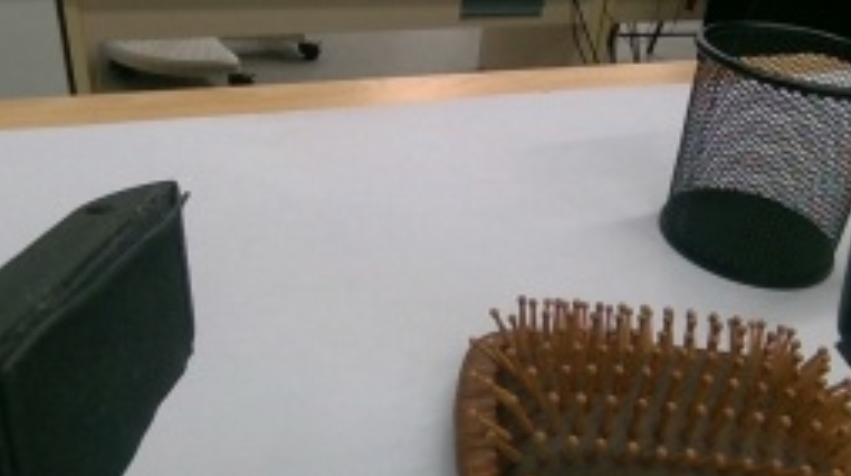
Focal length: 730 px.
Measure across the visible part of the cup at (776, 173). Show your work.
Actual size ≈ 12.4 cm
Endpoints: (749, 284), (813, 30)
Apparent size = √((813 - 749)² + (284 - 30)²) = 262 px
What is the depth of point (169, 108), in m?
0.496
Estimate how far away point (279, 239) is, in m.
0.325
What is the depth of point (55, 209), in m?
0.329
